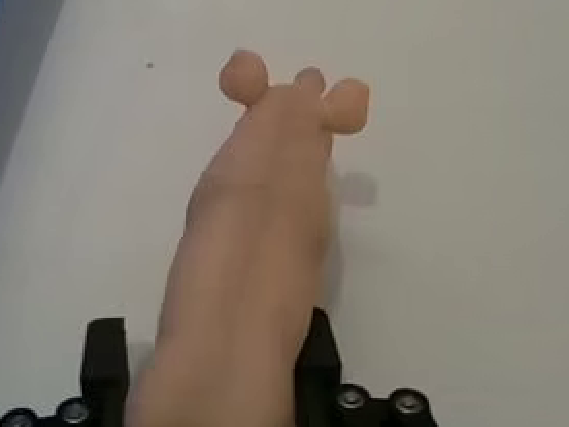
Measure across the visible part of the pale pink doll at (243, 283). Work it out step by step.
True span: about 2.9 cm
Edge pixels: (171, 265), (317, 303)
Apparent span = sqrt((317 - 171)^2 + (303 - 265)^2) = 151 px
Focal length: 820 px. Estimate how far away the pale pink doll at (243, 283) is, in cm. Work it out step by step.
Distance = focal length * true span / apparent span = 820 * 2.9 / 151 = 15.7 cm
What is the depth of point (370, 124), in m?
0.211
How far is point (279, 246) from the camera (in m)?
0.153
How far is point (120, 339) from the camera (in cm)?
16.8
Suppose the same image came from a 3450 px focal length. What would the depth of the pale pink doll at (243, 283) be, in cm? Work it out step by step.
Distance = focal length * true span / apparent span = 3450 * 2.9 / 151 = 66.3 cm
